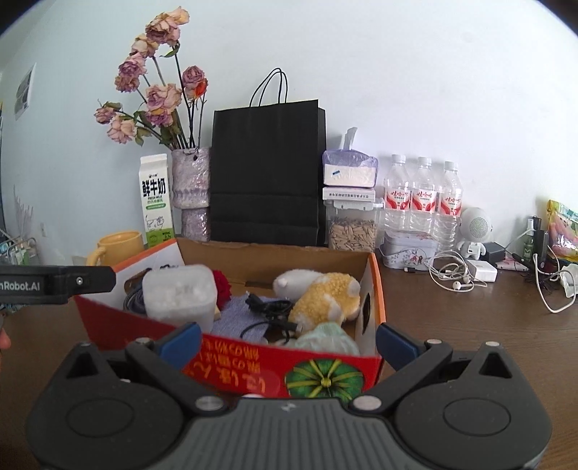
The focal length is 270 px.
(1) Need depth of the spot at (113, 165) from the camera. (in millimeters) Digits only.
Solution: 786
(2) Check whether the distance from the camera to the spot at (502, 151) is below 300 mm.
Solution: No.
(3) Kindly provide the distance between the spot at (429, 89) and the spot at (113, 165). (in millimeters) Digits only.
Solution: 1025
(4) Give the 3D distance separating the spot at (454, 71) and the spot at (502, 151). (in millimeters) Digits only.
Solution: 226
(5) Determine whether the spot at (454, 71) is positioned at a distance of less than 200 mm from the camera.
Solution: No.
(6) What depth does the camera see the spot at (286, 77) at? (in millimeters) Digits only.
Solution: 541
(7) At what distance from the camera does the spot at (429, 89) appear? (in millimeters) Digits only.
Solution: 470
